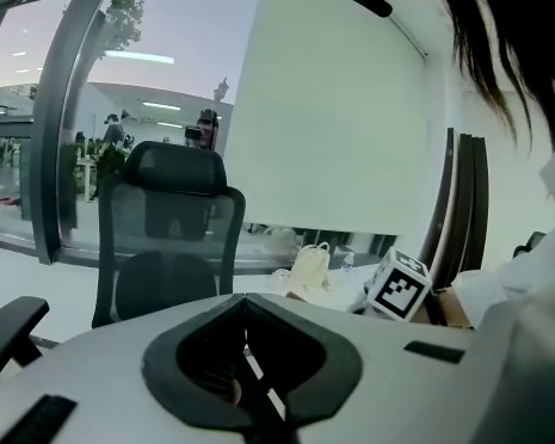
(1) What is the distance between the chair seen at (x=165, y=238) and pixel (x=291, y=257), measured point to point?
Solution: ~947 mm.
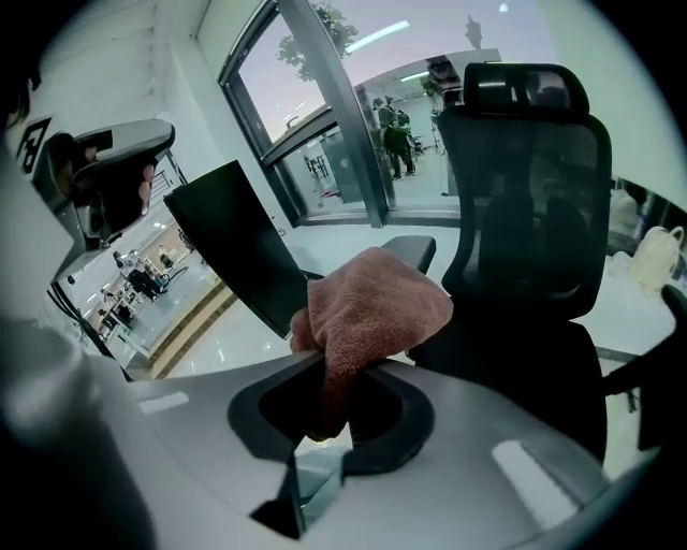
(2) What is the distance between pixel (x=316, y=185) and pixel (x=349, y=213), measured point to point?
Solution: ~430 mm.
